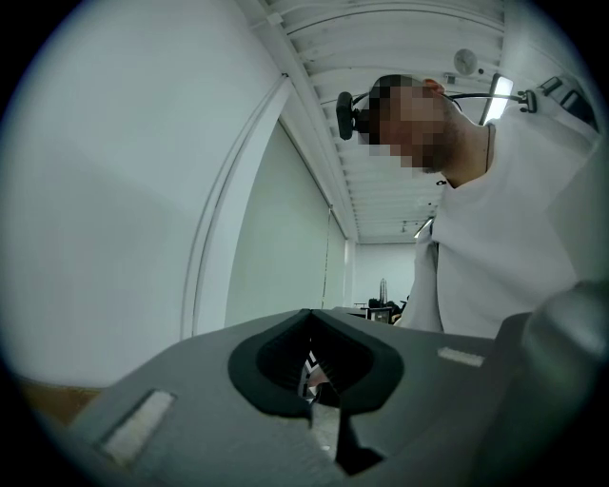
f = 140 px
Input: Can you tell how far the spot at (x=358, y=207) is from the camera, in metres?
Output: 3.079 m
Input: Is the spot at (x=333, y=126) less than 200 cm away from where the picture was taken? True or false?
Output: True
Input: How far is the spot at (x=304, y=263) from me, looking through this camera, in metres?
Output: 1.483 m
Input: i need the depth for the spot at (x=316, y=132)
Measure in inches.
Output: 49.8 in
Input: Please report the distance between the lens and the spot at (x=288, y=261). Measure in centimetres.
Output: 118.0 cm
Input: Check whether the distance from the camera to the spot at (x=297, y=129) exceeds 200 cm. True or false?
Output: False
